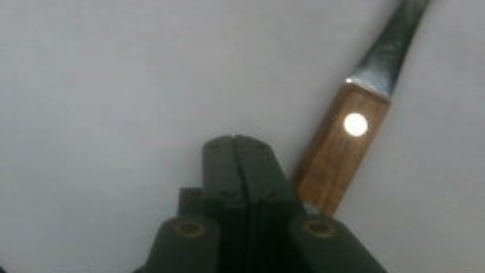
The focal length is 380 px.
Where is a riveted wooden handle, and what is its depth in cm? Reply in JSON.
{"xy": [351, 125], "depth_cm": 11.1}
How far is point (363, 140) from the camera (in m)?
0.11
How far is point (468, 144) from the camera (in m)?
0.11
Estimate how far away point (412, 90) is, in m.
0.12
